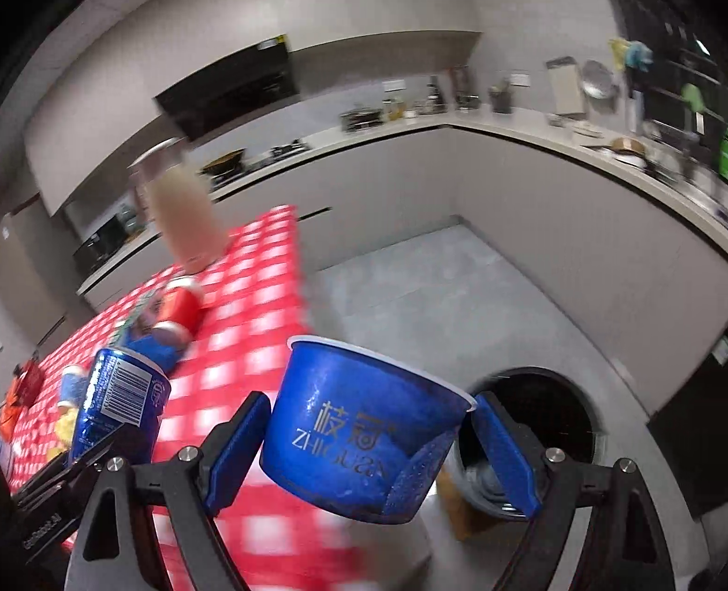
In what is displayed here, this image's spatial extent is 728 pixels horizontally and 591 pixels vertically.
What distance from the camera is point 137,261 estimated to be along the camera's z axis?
4.997ft

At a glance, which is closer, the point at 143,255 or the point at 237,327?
the point at 237,327

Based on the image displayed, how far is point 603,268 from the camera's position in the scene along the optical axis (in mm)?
831

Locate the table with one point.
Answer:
(255,331)

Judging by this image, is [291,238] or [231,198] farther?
[231,198]

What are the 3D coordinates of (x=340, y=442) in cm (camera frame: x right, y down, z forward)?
(-0.7, 4.5, 8.0)

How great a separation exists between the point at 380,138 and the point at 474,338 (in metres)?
1.281

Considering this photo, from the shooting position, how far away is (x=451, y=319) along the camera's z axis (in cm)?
139.0

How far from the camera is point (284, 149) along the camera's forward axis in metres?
1.682

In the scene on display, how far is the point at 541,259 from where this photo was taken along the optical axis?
1248mm

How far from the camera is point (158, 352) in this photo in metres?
0.283

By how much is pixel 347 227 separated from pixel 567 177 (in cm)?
136.4

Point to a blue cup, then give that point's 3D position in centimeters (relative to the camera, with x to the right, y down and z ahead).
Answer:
(367, 429), at (0.1, 4.1, 8.1)

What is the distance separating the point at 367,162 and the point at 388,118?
1.891 feet

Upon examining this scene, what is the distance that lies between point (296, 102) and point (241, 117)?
415 millimetres

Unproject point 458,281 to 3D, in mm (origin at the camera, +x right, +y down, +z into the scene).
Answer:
(541, -86, 1588)

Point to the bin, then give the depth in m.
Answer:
[543,415], 0.402 m

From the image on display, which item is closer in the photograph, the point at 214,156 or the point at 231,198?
the point at 231,198

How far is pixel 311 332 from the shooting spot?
297 mm

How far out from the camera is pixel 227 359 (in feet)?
0.933
